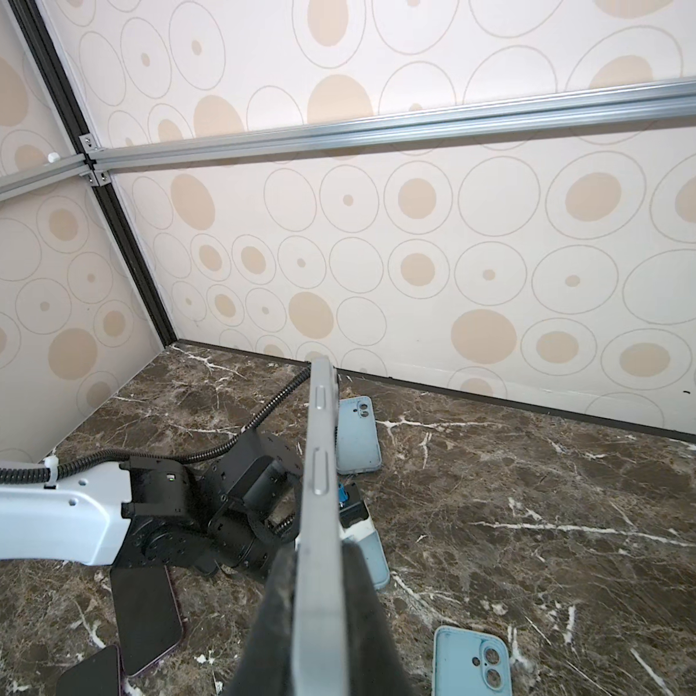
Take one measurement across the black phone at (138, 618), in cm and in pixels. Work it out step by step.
True size ≈ 8.1 cm
Edges: (117, 621), (179, 613)
Apparent size = √((179 - 117)² + (621 - 613)²) = 63 px
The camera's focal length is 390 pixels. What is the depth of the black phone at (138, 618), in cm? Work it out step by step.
Distance from the camera = focal length × true size / apparent size = 390 × 8.1 / 63 = 50.1 cm
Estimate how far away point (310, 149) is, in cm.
58.2
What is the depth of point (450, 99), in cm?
49.3
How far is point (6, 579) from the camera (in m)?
0.563
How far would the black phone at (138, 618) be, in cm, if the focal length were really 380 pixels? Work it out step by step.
Distance from the camera = focal length × true size / apparent size = 380 × 8.1 / 63 = 48.9 cm
